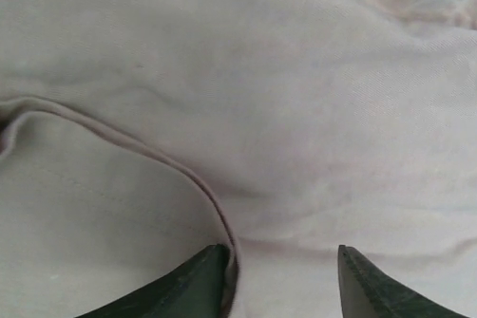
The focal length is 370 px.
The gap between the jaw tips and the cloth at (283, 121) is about 2.1 inches.
